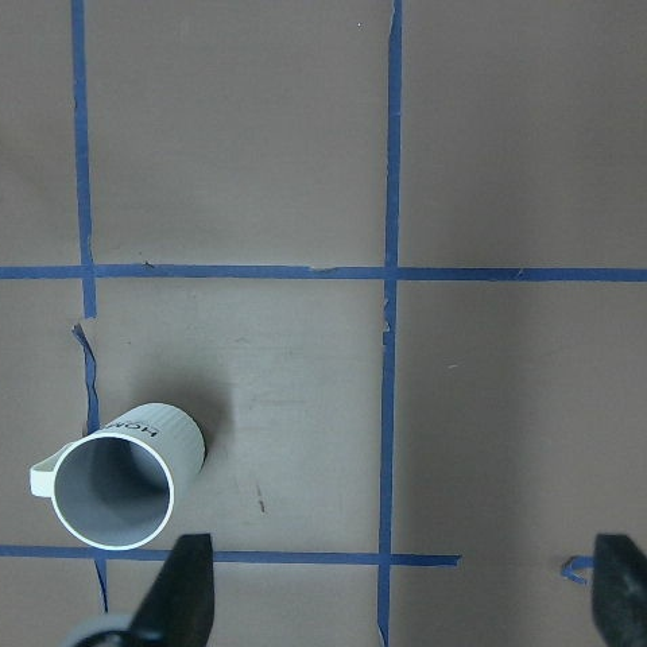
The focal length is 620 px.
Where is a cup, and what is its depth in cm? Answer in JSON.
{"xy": [113, 484], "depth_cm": 49.5}
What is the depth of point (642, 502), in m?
0.513
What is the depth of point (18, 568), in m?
0.536
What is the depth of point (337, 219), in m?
0.492
